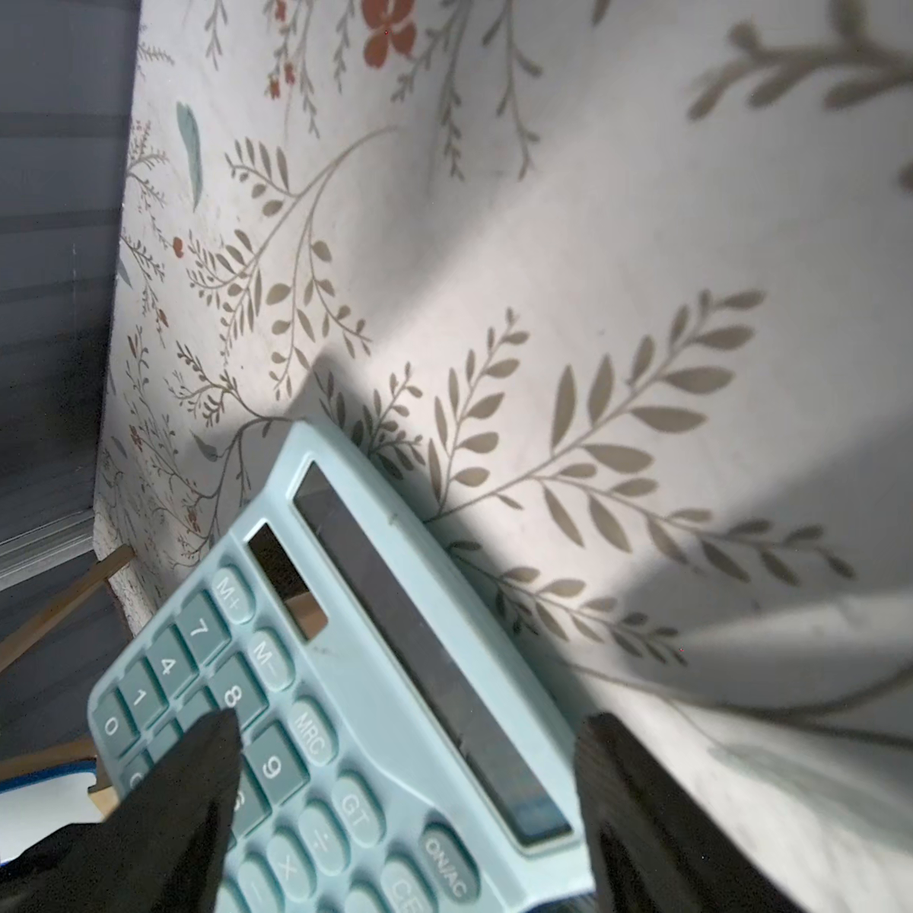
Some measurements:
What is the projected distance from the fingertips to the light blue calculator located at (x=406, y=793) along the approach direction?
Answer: around 1.7 cm
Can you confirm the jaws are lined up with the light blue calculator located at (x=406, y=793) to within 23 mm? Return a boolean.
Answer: false
